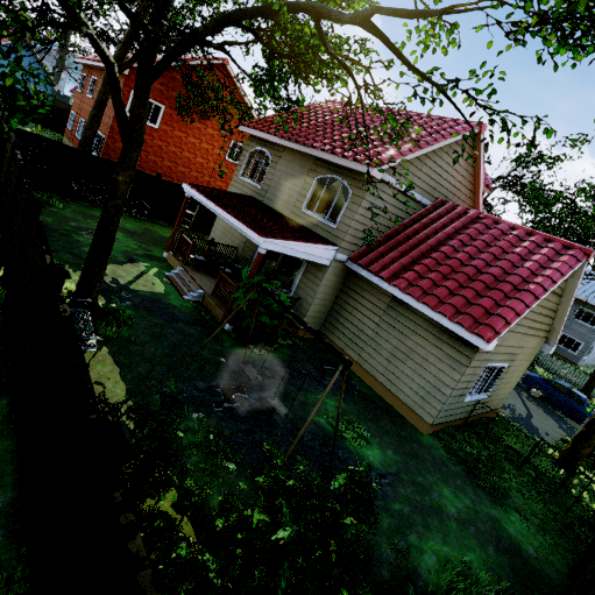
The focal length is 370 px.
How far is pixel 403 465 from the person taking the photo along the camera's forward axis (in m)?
9.14

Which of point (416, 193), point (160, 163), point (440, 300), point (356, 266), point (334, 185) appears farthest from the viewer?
point (160, 163)

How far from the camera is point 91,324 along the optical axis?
25.7ft

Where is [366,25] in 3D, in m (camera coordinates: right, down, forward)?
(1.02, -4.08, 5.39)

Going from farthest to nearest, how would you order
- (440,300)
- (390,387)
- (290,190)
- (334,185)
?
(334,185), (290,190), (390,387), (440,300)

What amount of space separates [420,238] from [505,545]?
8629 mm

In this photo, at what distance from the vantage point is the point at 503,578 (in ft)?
23.7

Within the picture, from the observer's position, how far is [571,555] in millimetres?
8905

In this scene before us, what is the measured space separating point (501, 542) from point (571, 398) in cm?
1697

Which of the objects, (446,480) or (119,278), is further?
(119,278)

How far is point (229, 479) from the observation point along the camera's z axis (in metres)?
6.35

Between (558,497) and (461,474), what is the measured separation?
3.66 metres

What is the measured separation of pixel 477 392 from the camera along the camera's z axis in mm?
13370

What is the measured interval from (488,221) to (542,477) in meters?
7.96

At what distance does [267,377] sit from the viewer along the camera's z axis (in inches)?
396

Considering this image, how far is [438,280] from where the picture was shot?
1149 cm

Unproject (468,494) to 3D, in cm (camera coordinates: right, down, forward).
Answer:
(396, 455, 915)

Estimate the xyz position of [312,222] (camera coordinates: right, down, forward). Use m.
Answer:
(0.54, -2.78, 13.63)

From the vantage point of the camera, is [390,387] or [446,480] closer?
[446,480]

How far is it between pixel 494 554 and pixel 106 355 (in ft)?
28.5

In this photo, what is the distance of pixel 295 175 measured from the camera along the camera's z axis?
14591mm

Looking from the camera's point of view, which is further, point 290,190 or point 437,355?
point 290,190

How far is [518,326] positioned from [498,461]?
4.07m
